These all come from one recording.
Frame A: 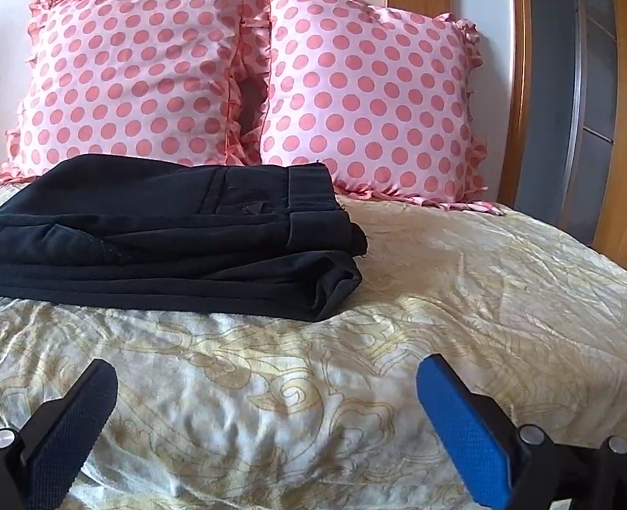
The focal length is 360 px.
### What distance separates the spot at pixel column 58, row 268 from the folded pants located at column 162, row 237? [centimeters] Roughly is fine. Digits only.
7

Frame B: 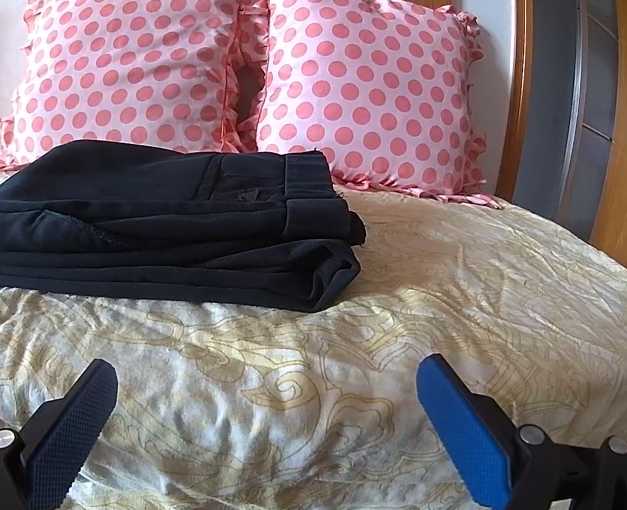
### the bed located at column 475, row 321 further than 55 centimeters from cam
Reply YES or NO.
NO.

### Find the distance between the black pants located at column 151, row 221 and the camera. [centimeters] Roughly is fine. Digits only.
20

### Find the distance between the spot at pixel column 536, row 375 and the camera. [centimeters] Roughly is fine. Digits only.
18

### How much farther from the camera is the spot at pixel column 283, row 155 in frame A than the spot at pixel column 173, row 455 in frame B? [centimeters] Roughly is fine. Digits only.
45

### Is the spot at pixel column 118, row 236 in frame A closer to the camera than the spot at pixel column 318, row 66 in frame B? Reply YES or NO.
YES.

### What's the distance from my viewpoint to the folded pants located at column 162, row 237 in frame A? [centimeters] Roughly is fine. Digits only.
21

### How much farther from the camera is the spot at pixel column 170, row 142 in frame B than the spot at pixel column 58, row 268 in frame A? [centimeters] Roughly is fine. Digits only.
33

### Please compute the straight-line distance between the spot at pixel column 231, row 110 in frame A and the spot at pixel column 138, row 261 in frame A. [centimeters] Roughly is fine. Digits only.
47

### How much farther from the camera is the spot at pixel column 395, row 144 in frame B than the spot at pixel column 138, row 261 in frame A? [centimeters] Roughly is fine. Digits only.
35

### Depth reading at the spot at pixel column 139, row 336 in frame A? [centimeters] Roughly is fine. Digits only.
17

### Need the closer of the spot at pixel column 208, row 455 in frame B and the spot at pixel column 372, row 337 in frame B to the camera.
spot at pixel column 208, row 455 in frame B

